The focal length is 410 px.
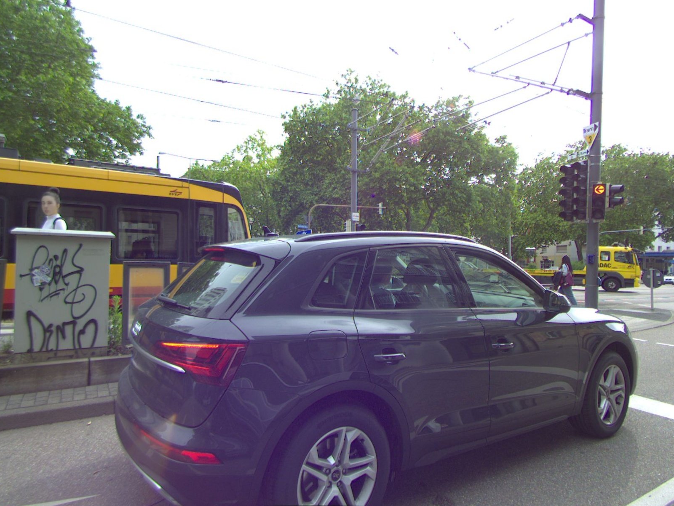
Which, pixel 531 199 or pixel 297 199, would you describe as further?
pixel 531 199

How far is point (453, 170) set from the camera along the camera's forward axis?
124 ft

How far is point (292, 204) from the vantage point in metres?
52.0

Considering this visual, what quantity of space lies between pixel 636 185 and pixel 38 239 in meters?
72.4

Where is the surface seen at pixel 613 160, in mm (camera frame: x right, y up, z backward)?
(40649, 13078, -63480)

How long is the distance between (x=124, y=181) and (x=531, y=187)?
255 feet

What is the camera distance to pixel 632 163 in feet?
196

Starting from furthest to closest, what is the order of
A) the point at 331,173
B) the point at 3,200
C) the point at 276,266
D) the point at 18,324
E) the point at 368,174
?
the point at 331,173 > the point at 368,174 > the point at 3,200 > the point at 18,324 > the point at 276,266

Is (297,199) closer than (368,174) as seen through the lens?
No

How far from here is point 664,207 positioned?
202ft

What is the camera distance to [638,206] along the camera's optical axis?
200 ft

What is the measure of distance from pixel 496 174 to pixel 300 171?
2050 cm

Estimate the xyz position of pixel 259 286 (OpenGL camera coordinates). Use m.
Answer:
(-0.40, -0.17, -2.11)

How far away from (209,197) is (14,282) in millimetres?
7121

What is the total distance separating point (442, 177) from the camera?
37.9 meters

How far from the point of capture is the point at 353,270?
2.44m

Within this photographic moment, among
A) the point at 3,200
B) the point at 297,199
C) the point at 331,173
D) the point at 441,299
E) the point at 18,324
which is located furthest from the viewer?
the point at 297,199

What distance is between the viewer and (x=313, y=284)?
2.29m

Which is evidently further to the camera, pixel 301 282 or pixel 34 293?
pixel 34 293

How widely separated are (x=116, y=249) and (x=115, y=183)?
58.7 inches

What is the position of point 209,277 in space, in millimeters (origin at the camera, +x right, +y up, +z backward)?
(-930, -171, -2973)

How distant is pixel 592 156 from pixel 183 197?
9981 mm

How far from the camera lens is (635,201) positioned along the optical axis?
199 ft
